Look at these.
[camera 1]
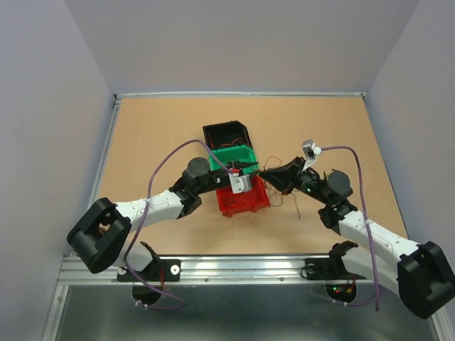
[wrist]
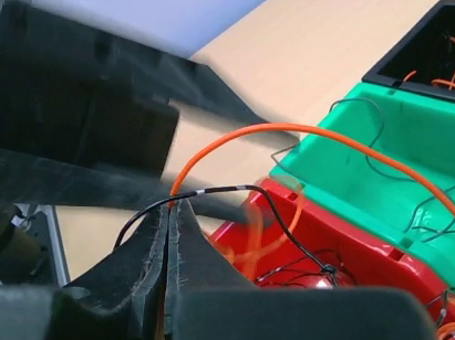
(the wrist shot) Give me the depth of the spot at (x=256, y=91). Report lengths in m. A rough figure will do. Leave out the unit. 0.59
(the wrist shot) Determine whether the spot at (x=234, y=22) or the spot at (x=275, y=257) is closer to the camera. spot at (x=275, y=257)
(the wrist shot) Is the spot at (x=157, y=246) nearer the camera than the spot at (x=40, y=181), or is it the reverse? spot at (x=157, y=246)
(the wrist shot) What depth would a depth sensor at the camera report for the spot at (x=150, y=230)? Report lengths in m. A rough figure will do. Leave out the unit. 0.11
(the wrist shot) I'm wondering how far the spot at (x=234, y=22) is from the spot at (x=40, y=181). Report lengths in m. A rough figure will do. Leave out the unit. 0.71
